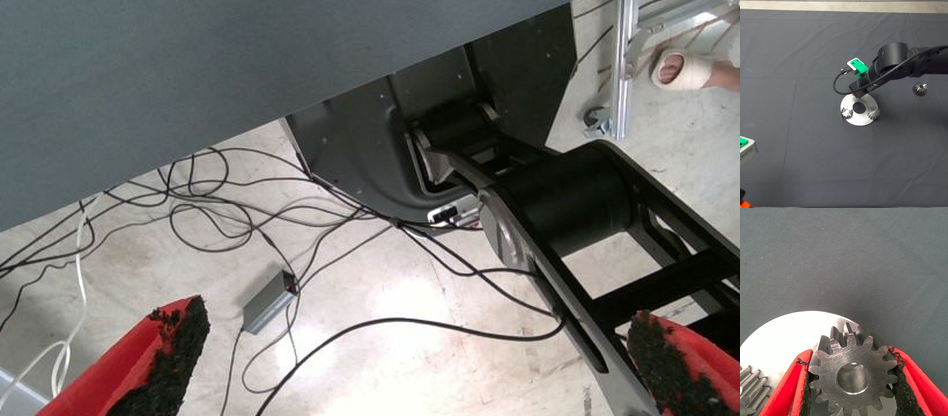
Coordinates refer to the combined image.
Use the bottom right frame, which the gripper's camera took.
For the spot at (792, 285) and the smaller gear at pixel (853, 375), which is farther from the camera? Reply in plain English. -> That would be the spot at (792, 285).
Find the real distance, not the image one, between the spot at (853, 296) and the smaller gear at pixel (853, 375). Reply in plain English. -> I get 0.065 metres.
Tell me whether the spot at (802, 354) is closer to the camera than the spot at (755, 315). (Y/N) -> Y
